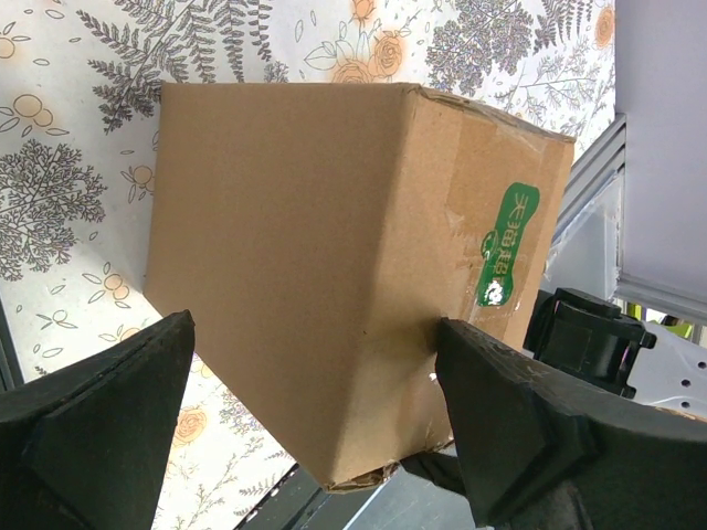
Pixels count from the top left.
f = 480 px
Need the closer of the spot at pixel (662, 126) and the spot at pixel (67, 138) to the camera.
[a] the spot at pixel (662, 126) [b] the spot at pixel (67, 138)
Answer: b
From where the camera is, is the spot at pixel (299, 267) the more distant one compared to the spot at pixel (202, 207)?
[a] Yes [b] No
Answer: b
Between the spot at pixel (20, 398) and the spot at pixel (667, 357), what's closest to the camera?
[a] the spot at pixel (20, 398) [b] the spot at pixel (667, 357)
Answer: a
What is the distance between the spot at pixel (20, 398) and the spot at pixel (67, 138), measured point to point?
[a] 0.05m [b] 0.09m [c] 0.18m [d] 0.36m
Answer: c
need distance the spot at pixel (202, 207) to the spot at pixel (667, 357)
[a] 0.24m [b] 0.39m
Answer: b
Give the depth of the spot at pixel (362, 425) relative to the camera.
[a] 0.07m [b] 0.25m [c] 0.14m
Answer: c
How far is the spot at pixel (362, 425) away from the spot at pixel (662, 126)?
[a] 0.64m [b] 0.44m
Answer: a
